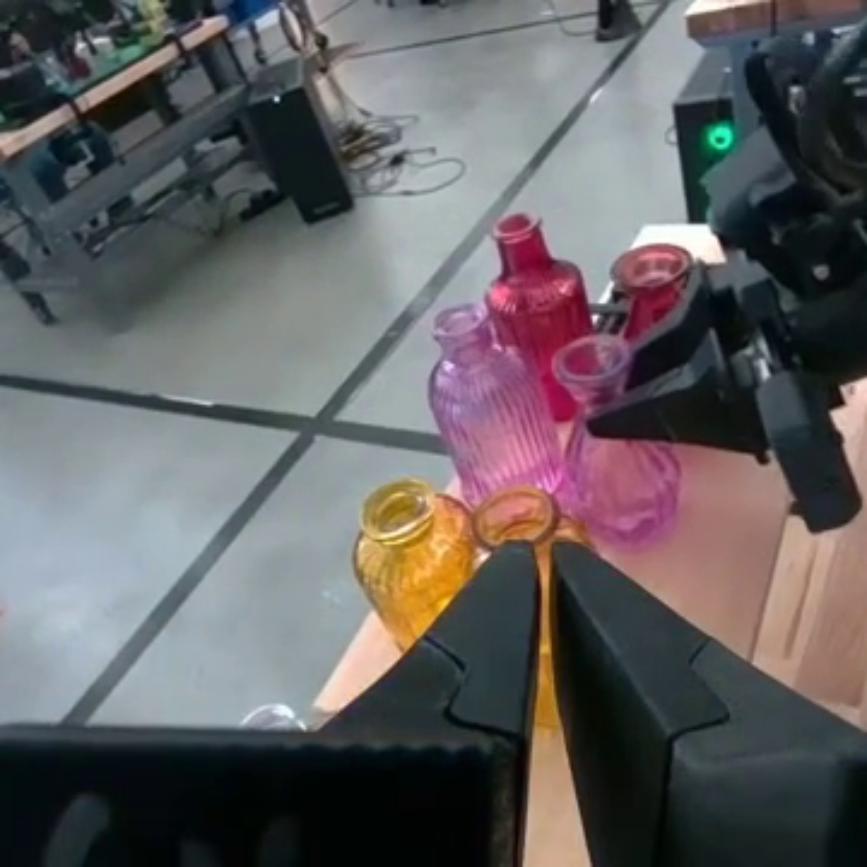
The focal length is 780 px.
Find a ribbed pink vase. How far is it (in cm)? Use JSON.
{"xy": [482, 388], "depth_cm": 39.0}
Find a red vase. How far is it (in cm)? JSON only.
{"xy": [535, 299], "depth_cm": 45.2}
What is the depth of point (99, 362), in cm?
308.1
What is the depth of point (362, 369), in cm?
252.9
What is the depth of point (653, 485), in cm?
39.2
